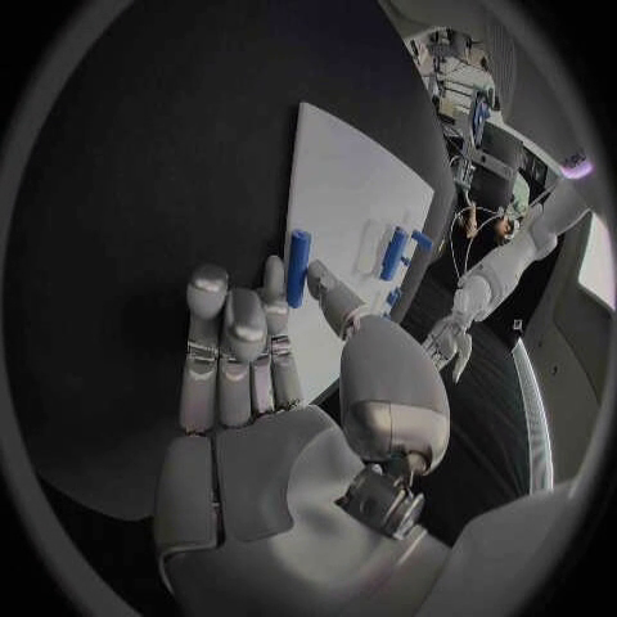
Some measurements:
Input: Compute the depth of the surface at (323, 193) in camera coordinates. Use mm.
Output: Roughly 127 mm.
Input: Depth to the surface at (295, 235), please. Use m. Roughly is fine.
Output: Depth: 0.12 m.
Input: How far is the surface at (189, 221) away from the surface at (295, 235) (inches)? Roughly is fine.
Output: It comes to 3 in.
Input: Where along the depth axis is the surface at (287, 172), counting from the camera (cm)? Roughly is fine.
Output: It's about 10 cm away.
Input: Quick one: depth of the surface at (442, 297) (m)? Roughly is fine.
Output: I'd estimate 1.96 m.
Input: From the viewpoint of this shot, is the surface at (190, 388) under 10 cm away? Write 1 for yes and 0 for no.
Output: 1
